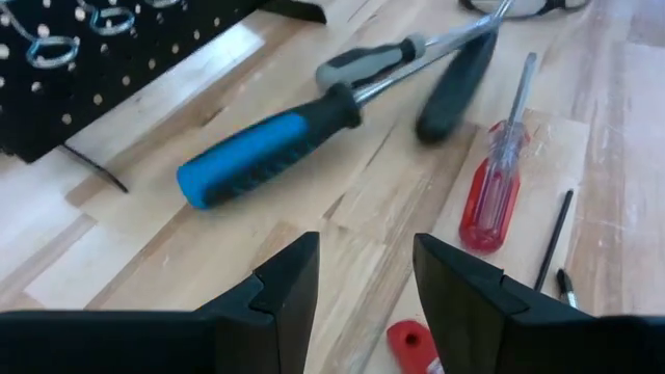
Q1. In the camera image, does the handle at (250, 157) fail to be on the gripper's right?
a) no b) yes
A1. b

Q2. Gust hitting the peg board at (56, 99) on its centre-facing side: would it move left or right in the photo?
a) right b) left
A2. b

